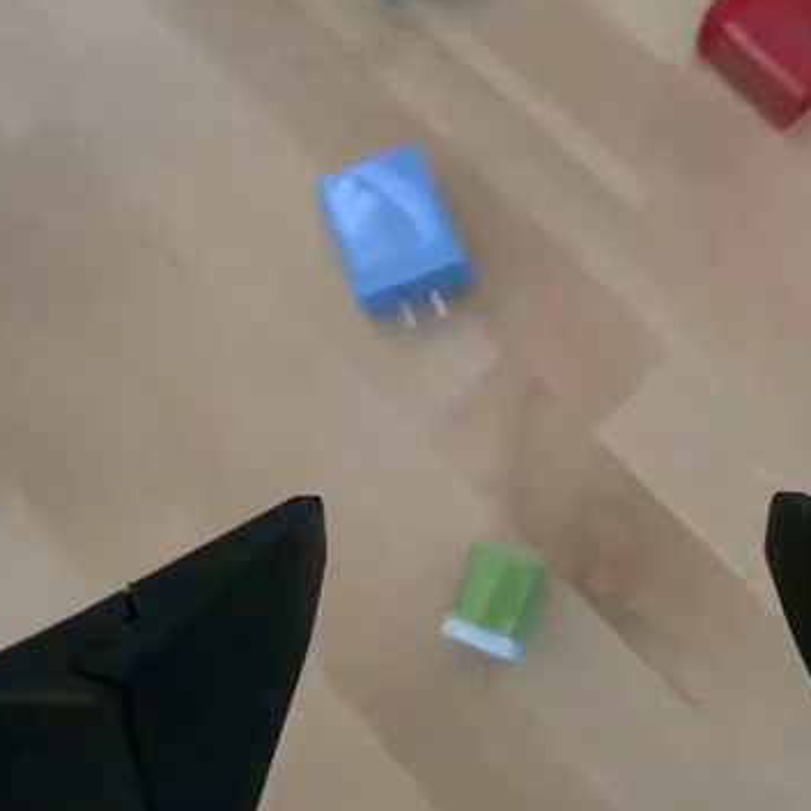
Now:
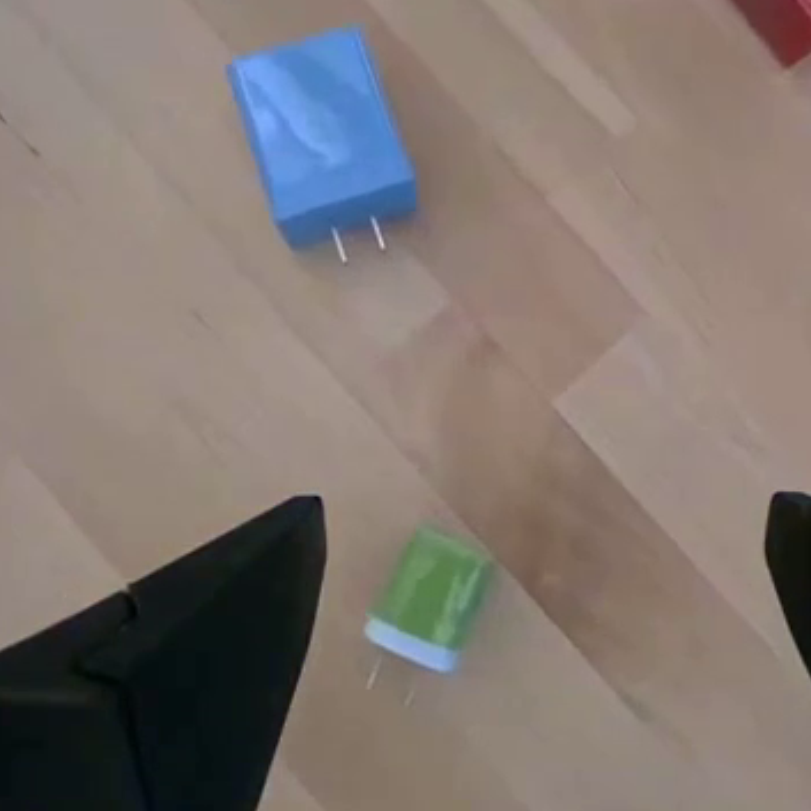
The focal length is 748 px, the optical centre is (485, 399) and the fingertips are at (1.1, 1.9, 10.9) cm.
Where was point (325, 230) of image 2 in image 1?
[396, 304]
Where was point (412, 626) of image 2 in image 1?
[483, 623]
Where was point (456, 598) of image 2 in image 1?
[516, 599]
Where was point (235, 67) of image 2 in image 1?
[320, 182]
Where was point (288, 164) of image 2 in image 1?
[364, 253]
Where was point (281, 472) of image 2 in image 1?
[372, 503]
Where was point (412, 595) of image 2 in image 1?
[482, 597]
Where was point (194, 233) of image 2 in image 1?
[295, 314]
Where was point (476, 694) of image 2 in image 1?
[540, 682]
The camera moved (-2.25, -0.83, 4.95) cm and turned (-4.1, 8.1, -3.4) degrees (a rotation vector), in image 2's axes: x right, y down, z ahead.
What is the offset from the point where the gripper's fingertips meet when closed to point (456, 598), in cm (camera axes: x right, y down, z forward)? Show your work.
Same point in image 1: (516, 599)
Lens distortion: small
Corrected for the turn = (516, 599) rotated by (4.1, -8.1, 3.4) degrees = (400, 542)
Disparity in x = 400 - 456 = -56 px
Pixels from centre = 400 - 485 = -85 px
Depth = (focal length * move right - pixels from centre * move ahead) / disparity = (748 * (-2.25) - (-85) * 4.95) / (-56) = (-1683 - (-420.75)) / (-56) = -1262.25 / (-56) = 22.5 cm
Right of the camera = (x - centre x) * depth / focal length = (456 - 485) * 22.5 / 748 = -0.9 cm
Down from the camera = (y - centre y) * depth / focal length = (598 - 399) * 22.5 / 748 = 6.0 cm
From the fingertips = (right, down, depth) - fingertips = (-0.9, 6.0, 22.5) - (1.1, 1.9, 10.9) = (-2.0, 4.1, 11.6) cm
If I closed now, would that point be between the fingertips? no
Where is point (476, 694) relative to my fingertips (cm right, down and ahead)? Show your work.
Same point in image 1: (540, 682)
Lens distortion: small
Corrected for the turn = (540, 682) rotated by (4.1, -8.1, 3.4) degrees = (419, 622)
Disparity in y = 622 - 694 = -72 px
Pixels from centre = 622 - 399 = 223 px
Depth = (focal length * move down - pixels from centre * move ahead) / disparity = (748 * (-0.83) - 223 * 4.95) / (-72) = (-620.84 - 1103.85) / (-72) = -1724.69 / (-72) = 24.0 cm
Right of the camera = (x - centre x) * depth / focal length = (476 - 485) * 24.0 / 748 = -0.3 cm
Down from the camera = (y - centre y) * depth / focal length = (694 - 399) * 24.0 / 748 = 9.5 cm
From the fingertips = (right, down, depth) - fingertips = (-0.3, 9.5, 24.0) - (1.1, 1.9, 10.9) = (-1.4, 7.6, 13.1) cm
If I closed now, would that point be between the fingertips? no
